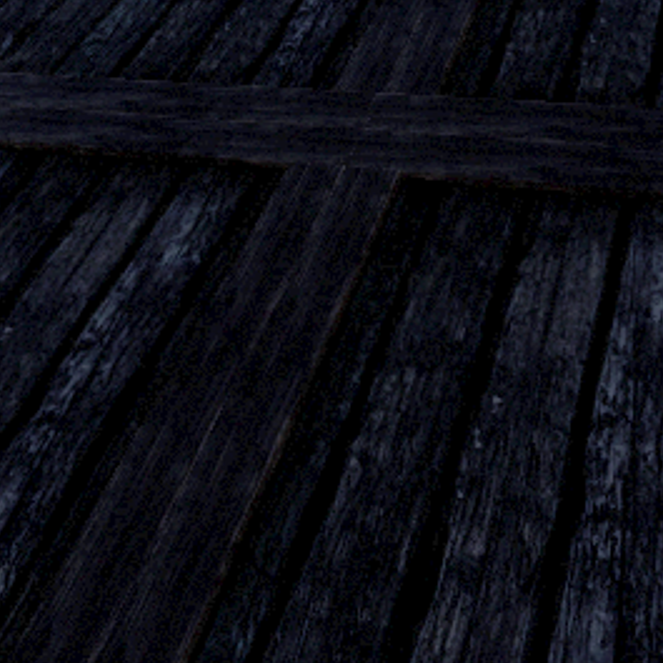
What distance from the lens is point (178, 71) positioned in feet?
8.64

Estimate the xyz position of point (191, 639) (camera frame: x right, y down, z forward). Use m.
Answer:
(-0.22, 0.52, 1.42)

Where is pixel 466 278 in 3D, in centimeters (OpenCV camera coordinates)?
(32, -12, 178)

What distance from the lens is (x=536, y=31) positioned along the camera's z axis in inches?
90.4

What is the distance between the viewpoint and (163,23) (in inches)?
111

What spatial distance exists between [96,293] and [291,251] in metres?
0.50

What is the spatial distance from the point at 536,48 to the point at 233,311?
3.85 ft

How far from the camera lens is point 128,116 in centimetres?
246

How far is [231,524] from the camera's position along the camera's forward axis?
1.53 metres

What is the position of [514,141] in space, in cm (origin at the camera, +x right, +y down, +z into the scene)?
(47, -48, 197)

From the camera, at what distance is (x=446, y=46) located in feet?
7.54

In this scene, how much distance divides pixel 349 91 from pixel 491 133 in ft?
1.54

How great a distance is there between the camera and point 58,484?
5.72ft

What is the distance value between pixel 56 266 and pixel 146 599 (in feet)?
3.26

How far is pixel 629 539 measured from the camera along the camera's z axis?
51.6 inches

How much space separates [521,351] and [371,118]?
87 cm

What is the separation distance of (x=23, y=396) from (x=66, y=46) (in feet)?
4.74

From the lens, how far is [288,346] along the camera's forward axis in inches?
69.1
